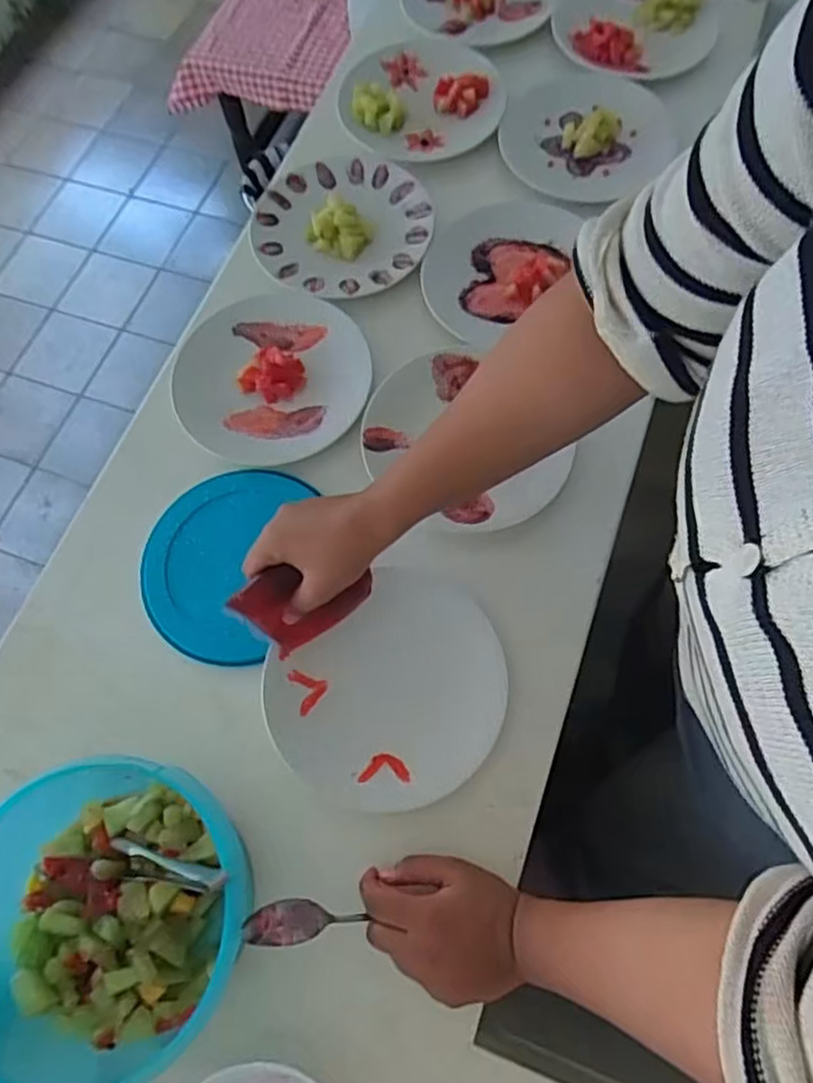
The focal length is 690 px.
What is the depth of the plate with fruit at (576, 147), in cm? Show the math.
Opposite edges: (498, 140), (675, 140)
True size: about 21.1 cm
Apparent size = 675 - 498 = 177 px
Distance from the camera = focal length * true size / apparent size = 690 * 21.1 / 177 = 82.3 cm
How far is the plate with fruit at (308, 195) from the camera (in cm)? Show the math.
Opposite edges: (250, 227), (434, 227)
True size: about 20.8 cm
Apparent size = 434 - 250 = 184 px
Distance from the camera = focal length * true size / apparent size = 690 * 20.8 / 184 = 78.0 cm
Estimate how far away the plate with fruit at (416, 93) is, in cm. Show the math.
Opposite edges: (337, 100), (506, 100)
True size: about 21.0 cm
Apparent size = 506 - 337 = 169 px
Distance from the camera = focal length * true size / apparent size = 690 * 21.0 / 169 = 85.7 cm
